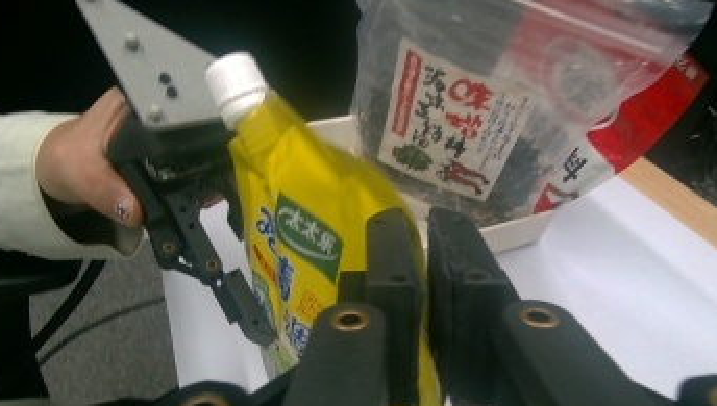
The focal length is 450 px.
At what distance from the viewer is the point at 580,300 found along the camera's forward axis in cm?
38.5

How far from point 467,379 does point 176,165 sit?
0.688 ft

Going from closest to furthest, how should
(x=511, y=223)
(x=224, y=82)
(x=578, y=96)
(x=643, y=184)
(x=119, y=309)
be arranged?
(x=224, y=82), (x=578, y=96), (x=511, y=223), (x=643, y=184), (x=119, y=309)

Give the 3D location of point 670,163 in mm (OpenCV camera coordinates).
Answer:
(1136, -145, 1597)

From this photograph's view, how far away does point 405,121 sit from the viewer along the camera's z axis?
0.357 m

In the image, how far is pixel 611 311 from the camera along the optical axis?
379mm

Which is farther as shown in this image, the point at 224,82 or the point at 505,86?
the point at 505,86

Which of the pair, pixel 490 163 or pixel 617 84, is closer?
pixel 617 84

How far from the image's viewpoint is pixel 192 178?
9.81 inches

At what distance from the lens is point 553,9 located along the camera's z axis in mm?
246

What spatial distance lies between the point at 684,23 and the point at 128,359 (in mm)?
1194

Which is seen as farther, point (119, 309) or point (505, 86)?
point (119, 309)

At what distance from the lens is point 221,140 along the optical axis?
0.252m

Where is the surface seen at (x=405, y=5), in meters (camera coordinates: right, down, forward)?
(0.030, -0.126, 0.288)

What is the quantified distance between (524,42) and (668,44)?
0.245 feet

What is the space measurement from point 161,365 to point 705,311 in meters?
1.064

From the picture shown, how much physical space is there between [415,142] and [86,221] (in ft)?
0.808

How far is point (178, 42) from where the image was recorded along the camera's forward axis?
218mm

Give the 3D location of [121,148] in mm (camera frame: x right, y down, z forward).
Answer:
(-121, -28, 237)

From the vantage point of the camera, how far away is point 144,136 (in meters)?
0.235

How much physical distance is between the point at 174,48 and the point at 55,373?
1117 mm

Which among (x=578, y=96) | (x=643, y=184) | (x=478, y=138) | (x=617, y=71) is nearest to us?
(x=617, y=71)

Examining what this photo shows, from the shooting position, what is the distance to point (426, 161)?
37.4 centimetres
